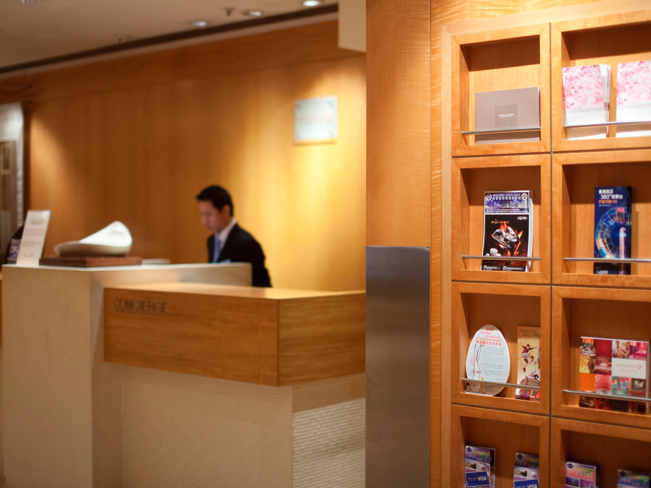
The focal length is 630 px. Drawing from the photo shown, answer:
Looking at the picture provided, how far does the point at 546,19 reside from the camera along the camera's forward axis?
6.15 feet

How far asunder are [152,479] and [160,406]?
0.37 meters

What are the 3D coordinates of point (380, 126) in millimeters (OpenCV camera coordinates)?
(190, -407, 2168)

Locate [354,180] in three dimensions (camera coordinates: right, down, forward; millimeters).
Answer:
(214, -470, 4650)

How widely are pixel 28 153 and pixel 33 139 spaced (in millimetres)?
163

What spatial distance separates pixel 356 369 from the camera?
9.36 feet

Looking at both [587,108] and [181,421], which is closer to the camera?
[587,108]

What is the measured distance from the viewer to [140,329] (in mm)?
3000

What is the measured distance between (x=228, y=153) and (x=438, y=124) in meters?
3.55

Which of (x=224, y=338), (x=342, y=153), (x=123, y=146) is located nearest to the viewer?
(x=224, y=338)

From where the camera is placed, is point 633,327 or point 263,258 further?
point 263,258

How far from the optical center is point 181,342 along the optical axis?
2.87m

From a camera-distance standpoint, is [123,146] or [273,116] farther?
[123,146]

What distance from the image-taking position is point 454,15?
203cm

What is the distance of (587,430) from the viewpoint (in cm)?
183

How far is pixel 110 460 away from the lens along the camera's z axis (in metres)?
3.13

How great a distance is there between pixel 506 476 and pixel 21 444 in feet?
8.55

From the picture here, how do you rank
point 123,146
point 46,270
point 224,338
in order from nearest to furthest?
point 224,338, point 46,270, point 123,146

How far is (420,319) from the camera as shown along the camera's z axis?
2.09 metres

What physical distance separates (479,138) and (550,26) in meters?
0.38

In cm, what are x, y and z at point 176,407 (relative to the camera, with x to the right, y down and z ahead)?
(-72, 79, 302)

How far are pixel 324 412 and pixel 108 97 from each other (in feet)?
15.0

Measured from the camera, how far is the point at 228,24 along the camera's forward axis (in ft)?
16.9
